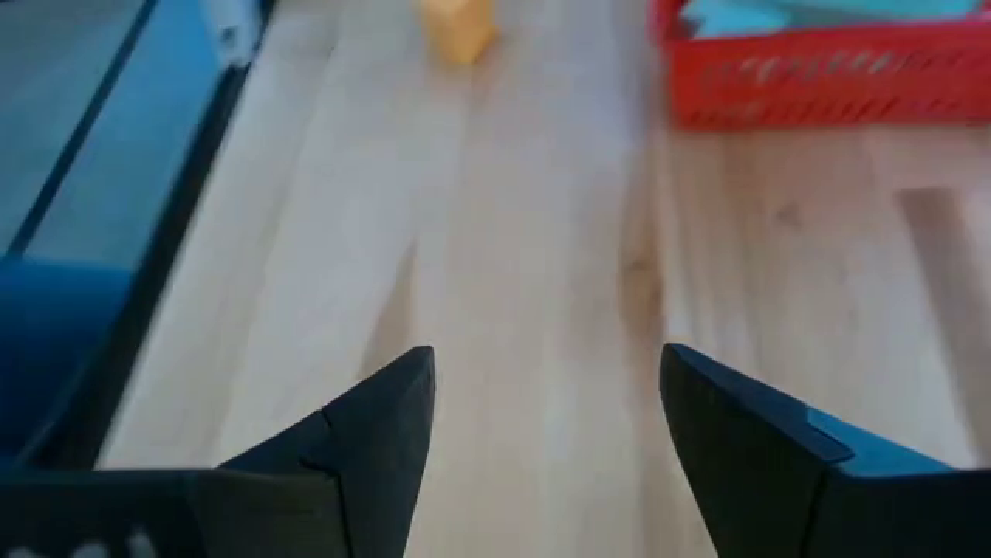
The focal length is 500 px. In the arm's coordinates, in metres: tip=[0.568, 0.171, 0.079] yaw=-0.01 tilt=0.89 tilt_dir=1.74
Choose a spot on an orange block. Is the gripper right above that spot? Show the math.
Orange block: at (459, 25)
Spot straight below the gripper: (582, 439)
Offset right in the image ≈ -0.043 m
Offset up in the image ≈ 0.195 m
Image right, in the arm's axes = (cos(yaw), sin(yaw)) = (cos(-0.01), sin(-0.01)) = (1.000, -0.010)
Image up, in the arm's axes = (-sin(yaw), cos(yaw)) = (0.010, 1.000)
Move = offset right × image right + offset up × image up = -0.043 × (1.000, -0.010) + 0.195 × (0.010, 1.000) = (-0.041, 0.195) m
Target = tip + move = (0.568, 0.171) + (-0.041, 0.195) = (0.527, 0.366) m
Length of the move = √((-0.041)² + 0.195²) = 0.199 m
Lined up (within 0.02 m)? 0.199 ≥ 0.02, so no
